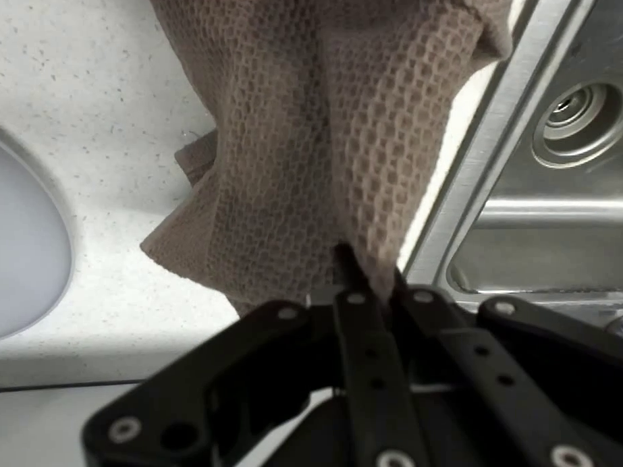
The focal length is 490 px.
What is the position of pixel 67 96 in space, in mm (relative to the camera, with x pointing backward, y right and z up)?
(-288, -149, 84)

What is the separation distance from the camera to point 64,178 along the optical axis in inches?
12.93

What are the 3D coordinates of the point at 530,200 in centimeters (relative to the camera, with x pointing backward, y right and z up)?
(-60.4, 25.7, 3.9)

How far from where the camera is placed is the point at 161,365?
50.8 centimetres

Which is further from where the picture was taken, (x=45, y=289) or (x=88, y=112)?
(x=45, y=289)

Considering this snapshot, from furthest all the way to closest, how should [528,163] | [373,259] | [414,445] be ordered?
[528,163] → [373,259] → [414,445]

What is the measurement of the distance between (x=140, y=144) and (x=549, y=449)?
0.302 meters

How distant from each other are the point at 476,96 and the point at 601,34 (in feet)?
0.769

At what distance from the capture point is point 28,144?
30.5 cm

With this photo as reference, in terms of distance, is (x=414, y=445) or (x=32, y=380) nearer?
(x=414, y=445)

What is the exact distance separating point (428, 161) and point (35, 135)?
264 millimetres

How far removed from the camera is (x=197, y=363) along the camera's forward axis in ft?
0.327

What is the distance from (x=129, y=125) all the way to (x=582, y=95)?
1.667ft

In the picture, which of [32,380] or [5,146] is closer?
[5,146]

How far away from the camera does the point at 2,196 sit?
32.4 centimetres

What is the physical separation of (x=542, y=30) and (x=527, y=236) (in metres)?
0.318

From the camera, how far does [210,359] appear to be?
0.332 ft

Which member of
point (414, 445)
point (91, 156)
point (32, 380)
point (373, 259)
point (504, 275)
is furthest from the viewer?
point (504, 275)

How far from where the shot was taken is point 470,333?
10.6cm

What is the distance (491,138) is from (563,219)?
0.975 ft

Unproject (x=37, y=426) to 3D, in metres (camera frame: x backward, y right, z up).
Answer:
(-0.469, -0.270, -0.191)

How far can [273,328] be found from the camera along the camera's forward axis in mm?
112

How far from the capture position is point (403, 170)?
14.4 cm
